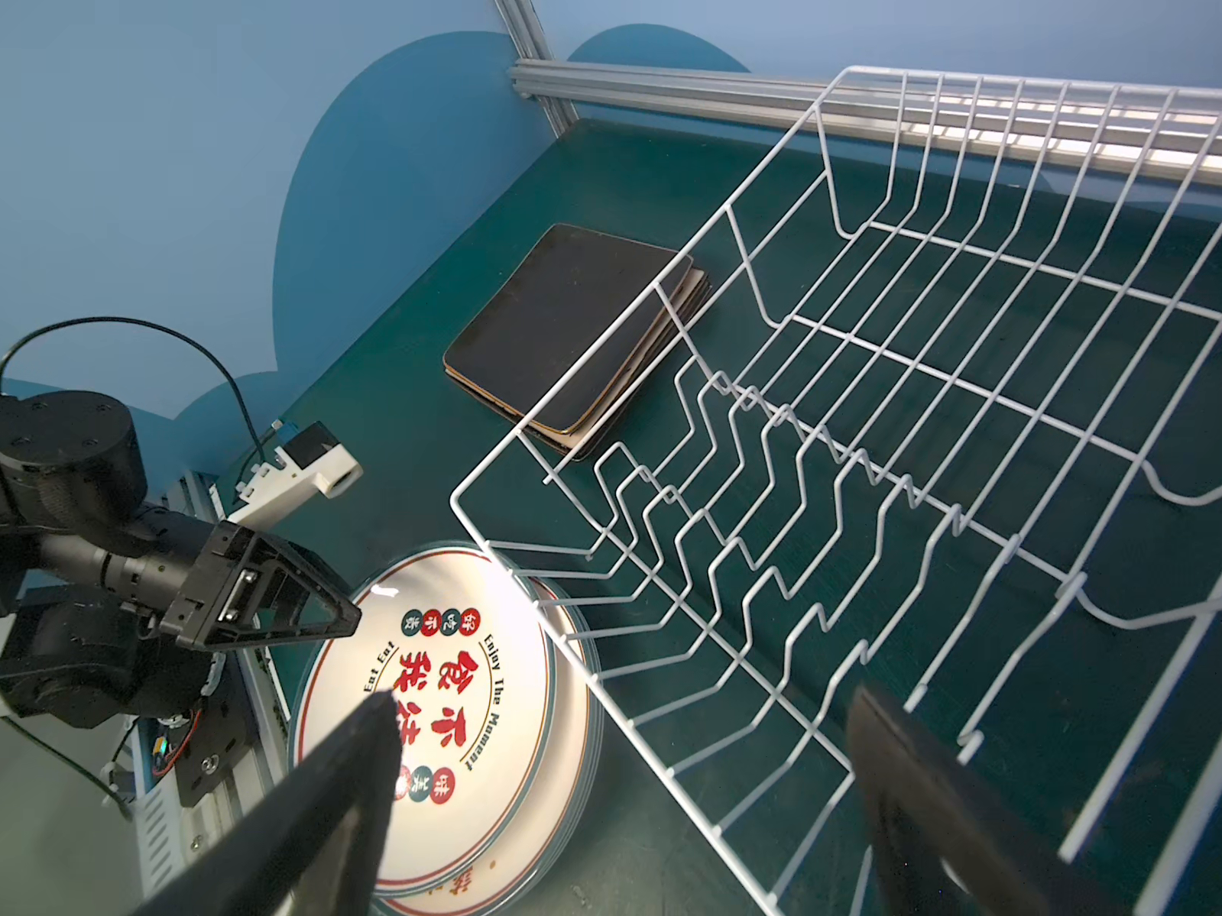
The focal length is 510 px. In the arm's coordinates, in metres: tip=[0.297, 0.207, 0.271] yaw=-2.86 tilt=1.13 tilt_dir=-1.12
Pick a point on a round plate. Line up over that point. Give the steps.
Round plate: pixel (448, 644)
Going straight down, the gripper lands at: (768, 800)
Offset right in the image ~ -0.220 m
Offset up in the image ~ 0.093 m
Image right, in the arm's axes = (cos(yaw), sin(yaw)) = (cos(-2.86), sin(-2.86)) = (-0.961, -0.278)
Image up, in the arm's axes = (-sin(yaw), cos(yaw)) = (0.278, -0.961)
Move = offset right * image right + offset up * image up = -0.220 * (-0.961, -0.278) + 0.093 * (0.278, -0.961) = (0.237, -0.028) m
Target = tip + move = (0.297, 0.207) + (0.237, -0.028) = (0.534, 0.179) m
Distance to move = sqrt(0.237**2 + (-0.028)**2) = 0.239 m
Lined up already (within 0.02 m)? 0.239 >= 0.02, so no
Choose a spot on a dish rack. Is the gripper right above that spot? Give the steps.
Dish rack: pixel (967, 472)
Going straight down, the gripper lands at: (768, 800)
Offset right in the image ~ 0.153 m
Offset up in the image ~ 0.158 m
Image right, in the arm's axes = (cos(yaw), sin(yaw)) = (cos(-2.86), sin(-2.86)) = (-0.961, -0.278)
Image up, in the arm's axes = (-sin(yaw), cos(yaw)) = (0.278, -0.961)
Move = offset right * image right + offset up * image up = 0.153 * (-0.961, -0.278) + 0.158 * (0.278, -0.961) = (-0.103, -0.194) m
Target = tip + move = (0.297, 0.207) + (-0.103, -0.194) = (0.194, 0.013) m
Distance to move = sqrt((-0.103)**2 + (-0.194)**2) = 0.220 m
Lined up (within 0.02 m)? 0.220 >= 0.02, so no
